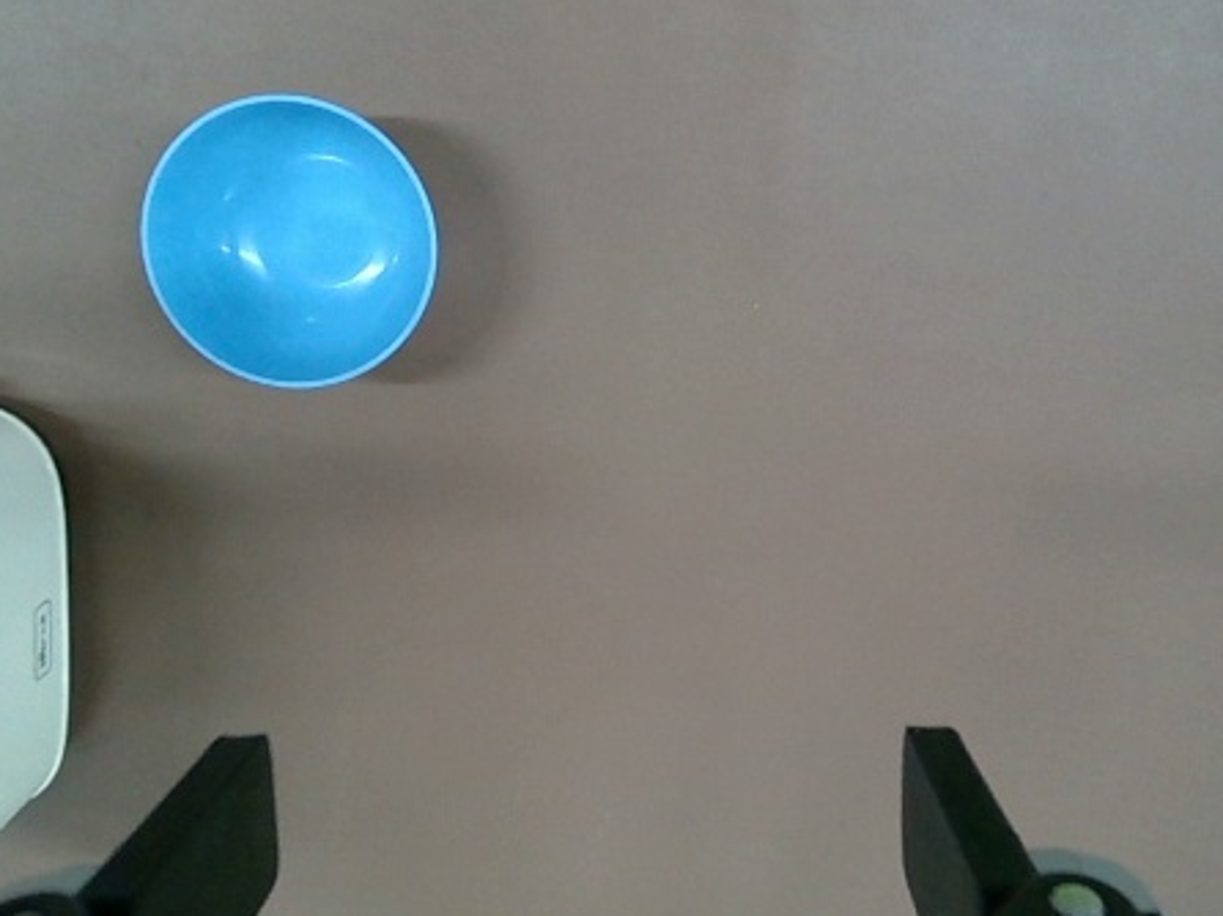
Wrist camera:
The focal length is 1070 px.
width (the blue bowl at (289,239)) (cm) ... 13.2
